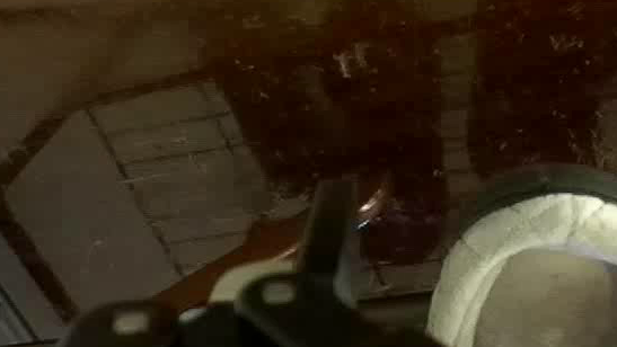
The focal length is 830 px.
(1) What is the distance between the camera and the grey slipper at 553,309, in millimetres? Tell me briefly.
Solution: 289 mm.
(2) whats closer to the camera the point at 133,313 or the point at 213,23
Tell me briefly.
Solution: The point at 133,313 is the nearer one.
(3) Quick one: depth of the point at 229,125, in millimetres? Tell me briefly.
Solution: The depth is 510 mm.
(4) Is it the point at 492,21 or the point at 333,216 that's farther from the camera? Tell me briefly.
Solution: Looks like the point at 492,21.
(5) Could you check if the point at 236,42 is closer to the camera than 700 mm?
Solution: yes
